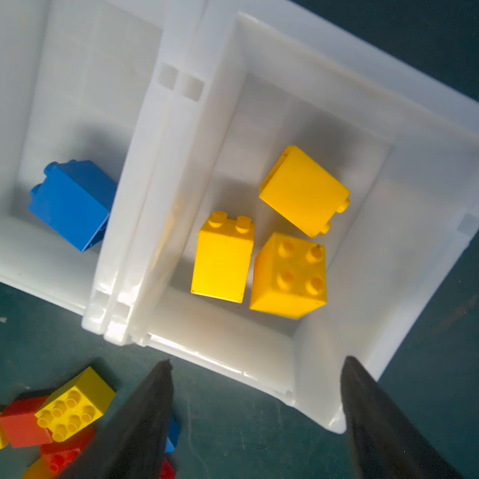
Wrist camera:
### How far does the arm still need to advance before the fingertips are even with the blue lego at 72,202?
approximately 8.0 centimeters

### Would the gripper have to move left or right to meet the blue lego at 72,202?
left

### Figure out whether the square yellow brick at 74,406 lies left or right of the hand.
left

